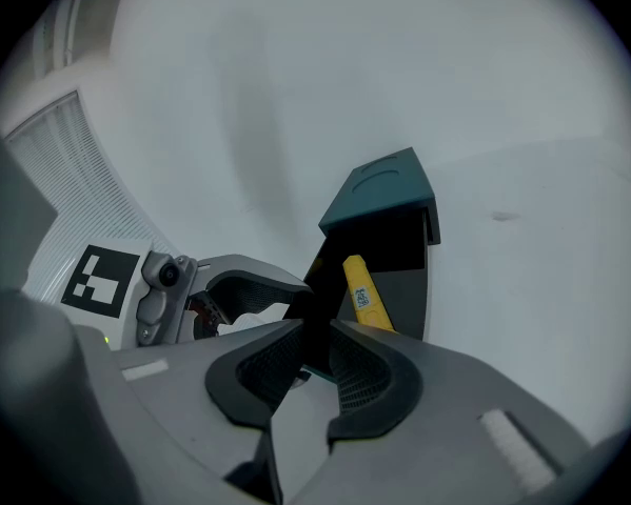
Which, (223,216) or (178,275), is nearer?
(178,275)

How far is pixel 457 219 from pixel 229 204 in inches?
24.46

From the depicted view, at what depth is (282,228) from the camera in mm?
512

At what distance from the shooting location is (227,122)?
32.7cm

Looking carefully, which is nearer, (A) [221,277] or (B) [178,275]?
(B) [178,275]

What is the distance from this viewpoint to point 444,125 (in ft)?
0.70

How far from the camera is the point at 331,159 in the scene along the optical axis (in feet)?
1.12

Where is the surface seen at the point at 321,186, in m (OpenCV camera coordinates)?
(0.016, -0.171, 0.393)

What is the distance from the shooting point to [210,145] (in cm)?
37.6

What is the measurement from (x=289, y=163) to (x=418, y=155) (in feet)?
1.01

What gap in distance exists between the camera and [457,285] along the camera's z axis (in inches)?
6.82

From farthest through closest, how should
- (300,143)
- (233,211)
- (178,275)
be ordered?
(233,211), (300,143), (178,275)

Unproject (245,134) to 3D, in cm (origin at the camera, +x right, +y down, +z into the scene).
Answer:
(-18.5, -30.9, 34.1)

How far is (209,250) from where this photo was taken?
711mm

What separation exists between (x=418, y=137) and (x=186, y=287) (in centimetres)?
44.6

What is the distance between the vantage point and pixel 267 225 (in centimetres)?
52.0

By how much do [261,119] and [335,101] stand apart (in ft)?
0.60
